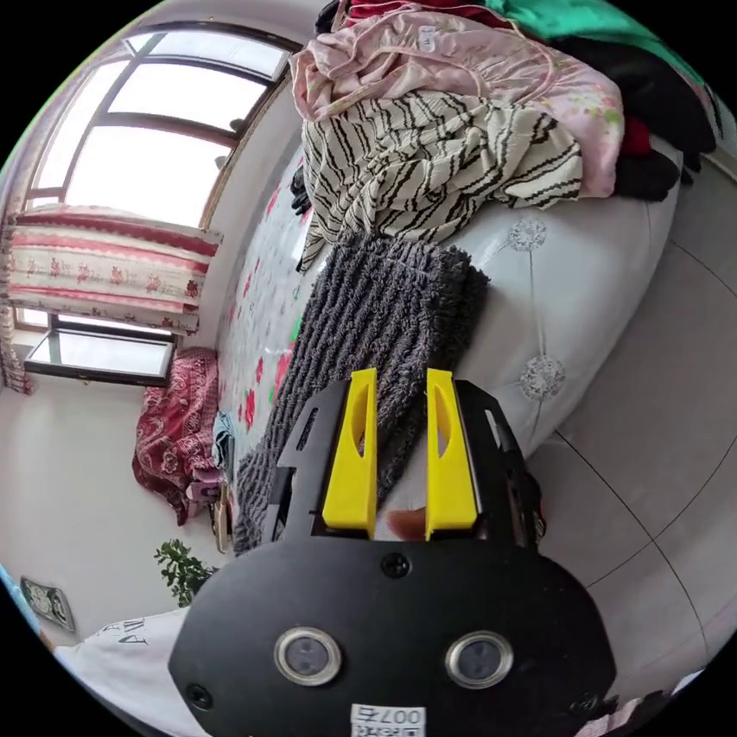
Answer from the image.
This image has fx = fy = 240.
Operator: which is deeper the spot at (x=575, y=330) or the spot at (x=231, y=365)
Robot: The spot at (x=231, y=365).
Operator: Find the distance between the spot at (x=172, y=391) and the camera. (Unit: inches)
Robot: Depth: 63.6 inches.
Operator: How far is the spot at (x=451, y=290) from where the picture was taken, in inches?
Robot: 7.2 inches or so.
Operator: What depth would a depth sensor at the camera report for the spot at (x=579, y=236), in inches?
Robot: 5.2 inches from the camera.
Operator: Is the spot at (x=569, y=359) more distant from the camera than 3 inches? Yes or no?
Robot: yes
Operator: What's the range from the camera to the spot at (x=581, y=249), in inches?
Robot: 5.2 inches from the camera.
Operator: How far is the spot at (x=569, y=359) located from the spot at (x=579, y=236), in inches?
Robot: About 4.1 inches, straight-line.
